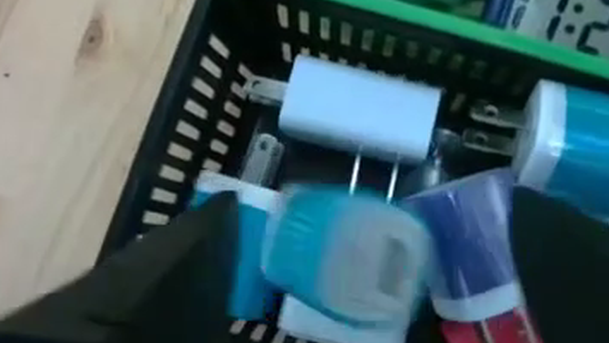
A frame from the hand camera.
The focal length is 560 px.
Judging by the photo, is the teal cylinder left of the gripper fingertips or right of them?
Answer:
right
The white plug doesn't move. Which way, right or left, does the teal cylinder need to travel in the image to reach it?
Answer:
left
